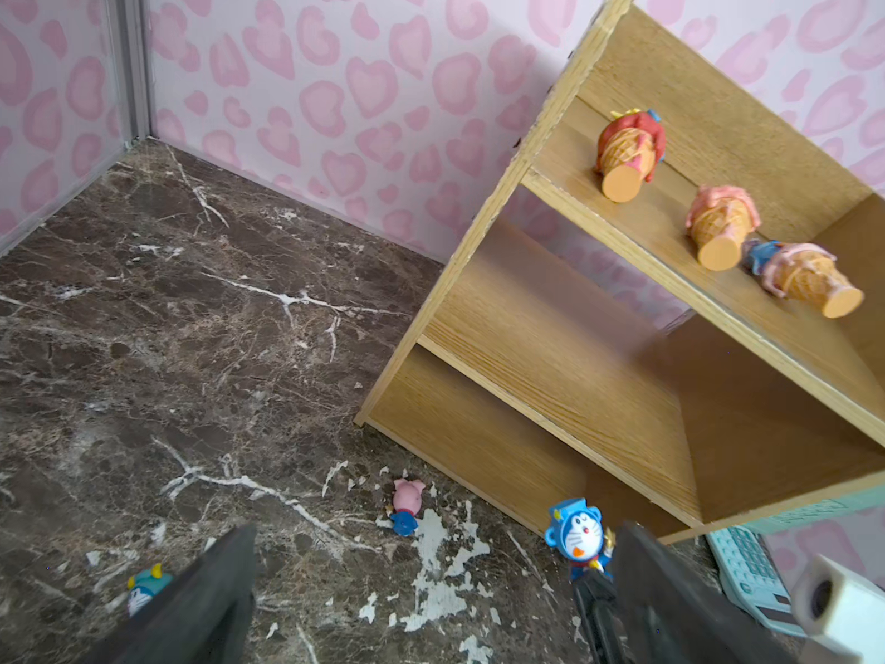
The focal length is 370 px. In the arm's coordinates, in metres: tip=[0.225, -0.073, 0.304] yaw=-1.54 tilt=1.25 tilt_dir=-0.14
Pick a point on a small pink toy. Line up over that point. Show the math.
Small pink toy: at (407, 502)
Going straight down, the gripper lands at: (252, 648)
Error right in the image: about 0.111 m
Error up in the image: about 0.113 m
Image right, in the arm's axes = (cos(yaw), sin(yaw)) = (cos(-1.54), sin(-1.54)) = (0.031, -1.000)
Image up, in the arm's axes = (-sin(yaw), cos(yaw)) = (1.000, 0.031)
Move = error right * image right + error up * image up = 0.111 * (0.031, -1.000) + 0.113 * (1.000, 0.031) = (0.116, -0.107) m
New position = tip + move = (0.225, -0.073) + (0.116, -0.107) = (0.341, -0.180) m
Distance to move = sqrt(0.116^2 + (-0.107)^2) = 0.158 m
Lined up before the move (within 0.02 m)? 0.158 >= 0.02, so no
